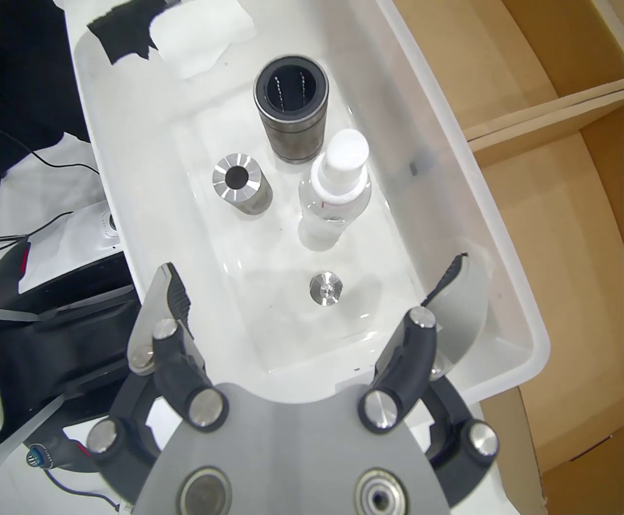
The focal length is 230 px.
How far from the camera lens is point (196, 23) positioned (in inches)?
6.01

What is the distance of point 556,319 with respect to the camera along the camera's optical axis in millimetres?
201

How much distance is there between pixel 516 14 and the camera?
210 mm

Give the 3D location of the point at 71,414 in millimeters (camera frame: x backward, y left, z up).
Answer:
(-463, 527, -377)

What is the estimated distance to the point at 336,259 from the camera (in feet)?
0.71

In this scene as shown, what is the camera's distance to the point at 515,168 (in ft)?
0.69

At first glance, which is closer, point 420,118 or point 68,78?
point 420,118

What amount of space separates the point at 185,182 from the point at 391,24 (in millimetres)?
204

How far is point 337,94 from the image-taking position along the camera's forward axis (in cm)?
22.1

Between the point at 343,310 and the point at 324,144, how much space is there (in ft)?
0.52

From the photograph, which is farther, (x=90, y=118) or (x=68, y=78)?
(x=68, y=78)

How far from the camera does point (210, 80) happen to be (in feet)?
0.66

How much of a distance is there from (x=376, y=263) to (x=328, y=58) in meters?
0.20

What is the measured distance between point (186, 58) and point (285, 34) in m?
0.08

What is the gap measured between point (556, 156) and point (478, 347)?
0.21 meters

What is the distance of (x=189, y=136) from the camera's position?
8.93 inches

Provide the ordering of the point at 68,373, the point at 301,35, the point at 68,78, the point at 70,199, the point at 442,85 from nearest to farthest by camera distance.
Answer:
the point at 301,35 < the point at 442,85 < the point at 68,78 < the point at 68,373 < the point at 70,199

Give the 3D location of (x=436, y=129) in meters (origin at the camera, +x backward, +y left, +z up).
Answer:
(-0.128, -0.072, 0.066)

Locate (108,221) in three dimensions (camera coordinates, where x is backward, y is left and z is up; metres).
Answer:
(-0.451, 0.399, 0.050)

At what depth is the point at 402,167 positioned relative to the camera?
176 millimetres

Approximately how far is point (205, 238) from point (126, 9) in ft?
0.55

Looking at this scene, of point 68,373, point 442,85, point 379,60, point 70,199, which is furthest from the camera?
point 70,199

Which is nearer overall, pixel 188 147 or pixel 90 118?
pixel 90 118
